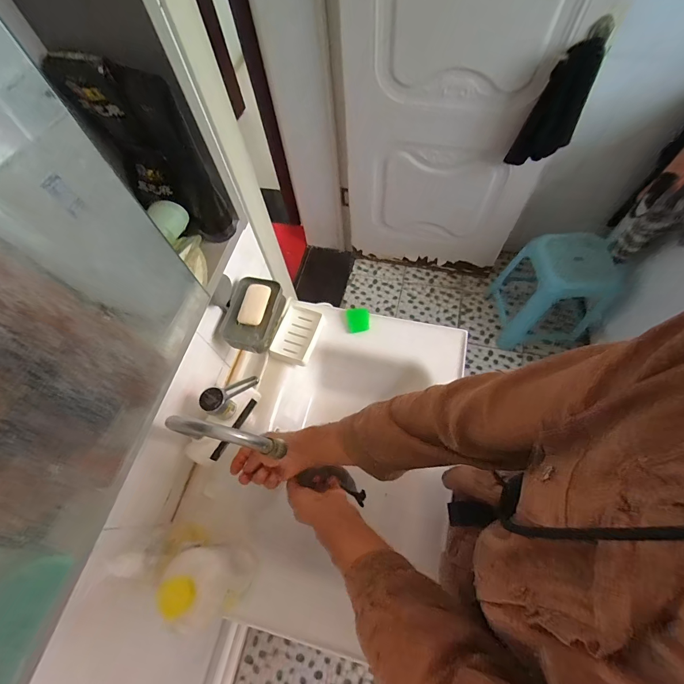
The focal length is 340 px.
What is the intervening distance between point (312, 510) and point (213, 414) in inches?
8.68

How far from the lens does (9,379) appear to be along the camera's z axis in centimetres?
18.5

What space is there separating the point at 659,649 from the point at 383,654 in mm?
219

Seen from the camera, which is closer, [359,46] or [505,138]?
[359,46]

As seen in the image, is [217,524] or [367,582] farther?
[217,524]

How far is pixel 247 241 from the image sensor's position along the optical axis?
71.1 centimetres

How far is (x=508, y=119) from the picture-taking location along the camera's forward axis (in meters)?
1.070

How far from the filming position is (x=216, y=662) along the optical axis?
1.110 meters

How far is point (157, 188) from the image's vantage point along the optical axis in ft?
1.196

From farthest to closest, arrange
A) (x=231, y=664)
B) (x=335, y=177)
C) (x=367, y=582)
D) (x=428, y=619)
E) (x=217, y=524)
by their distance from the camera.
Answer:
(x=335, y=177)
(x=231, y=664)
(x=217, y=524)
(x=367, y=582)
(x=428, y=619)

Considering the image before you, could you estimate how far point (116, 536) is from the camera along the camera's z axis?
46.4cm

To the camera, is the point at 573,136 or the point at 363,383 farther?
the point at 573,136

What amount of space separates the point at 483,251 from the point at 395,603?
5.199ft

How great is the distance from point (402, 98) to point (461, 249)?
2.355 feet

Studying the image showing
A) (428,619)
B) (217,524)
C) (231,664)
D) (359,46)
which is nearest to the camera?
(428,619)

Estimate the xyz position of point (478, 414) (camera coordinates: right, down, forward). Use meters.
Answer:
(0.145, 0.077, 0.360)

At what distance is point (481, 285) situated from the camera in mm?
1703

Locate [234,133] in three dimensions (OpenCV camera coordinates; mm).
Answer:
(-186, -361, 587)

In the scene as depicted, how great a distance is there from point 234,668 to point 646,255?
6.287 ft

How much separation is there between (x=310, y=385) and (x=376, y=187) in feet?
3.223

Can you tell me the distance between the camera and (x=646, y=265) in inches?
44.24

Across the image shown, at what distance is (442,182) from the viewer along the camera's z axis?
1.356m

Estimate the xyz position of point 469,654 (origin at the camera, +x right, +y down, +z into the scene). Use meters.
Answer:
(0.109, 0.268, 0.290)
